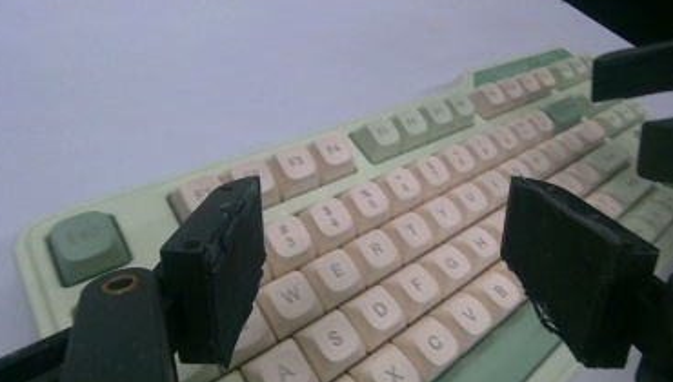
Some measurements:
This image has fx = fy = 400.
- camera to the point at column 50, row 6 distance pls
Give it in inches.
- 9.7 in
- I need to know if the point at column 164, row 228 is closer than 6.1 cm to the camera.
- no
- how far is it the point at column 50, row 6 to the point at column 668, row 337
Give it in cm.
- 32.7 cm
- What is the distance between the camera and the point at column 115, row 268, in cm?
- 12.2 cm
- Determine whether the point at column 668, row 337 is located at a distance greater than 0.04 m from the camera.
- yes
